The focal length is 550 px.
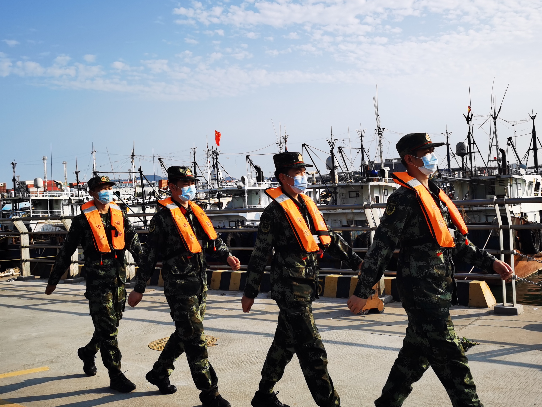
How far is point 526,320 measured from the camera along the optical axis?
257 inches

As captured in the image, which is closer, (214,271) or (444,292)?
(444,292)

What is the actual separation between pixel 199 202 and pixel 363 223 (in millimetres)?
9479

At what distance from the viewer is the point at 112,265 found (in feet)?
18.2

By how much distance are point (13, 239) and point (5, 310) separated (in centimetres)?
1763

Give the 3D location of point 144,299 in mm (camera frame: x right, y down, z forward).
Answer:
(-2184, 1661, 9672)

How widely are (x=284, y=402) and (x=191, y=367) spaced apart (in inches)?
31.9

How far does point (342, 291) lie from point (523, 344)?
3.39 metres

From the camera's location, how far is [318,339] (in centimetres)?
401

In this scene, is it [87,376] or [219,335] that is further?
[219,335]

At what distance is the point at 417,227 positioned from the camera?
3596 mm

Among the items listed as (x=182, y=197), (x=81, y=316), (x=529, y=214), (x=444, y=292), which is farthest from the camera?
(x=529, y=214)

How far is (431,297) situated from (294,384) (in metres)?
1.98

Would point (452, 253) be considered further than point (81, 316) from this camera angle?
No

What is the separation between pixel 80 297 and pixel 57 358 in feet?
13.5

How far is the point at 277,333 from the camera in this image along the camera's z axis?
4317mm

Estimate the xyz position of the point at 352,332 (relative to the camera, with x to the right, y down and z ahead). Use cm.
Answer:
(96, 152, 658)

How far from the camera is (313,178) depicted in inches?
1404

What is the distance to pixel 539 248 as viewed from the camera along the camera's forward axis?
28117 mm

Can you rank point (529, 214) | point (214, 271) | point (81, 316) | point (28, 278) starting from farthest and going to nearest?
point (529, 214), point (28, 278), point (214, 271), point (81, 316)

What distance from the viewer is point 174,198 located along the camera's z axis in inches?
200

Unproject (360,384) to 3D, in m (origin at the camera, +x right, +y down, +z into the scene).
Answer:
(0.78, 1.57, 4.85)

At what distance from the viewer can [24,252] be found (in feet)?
42.7
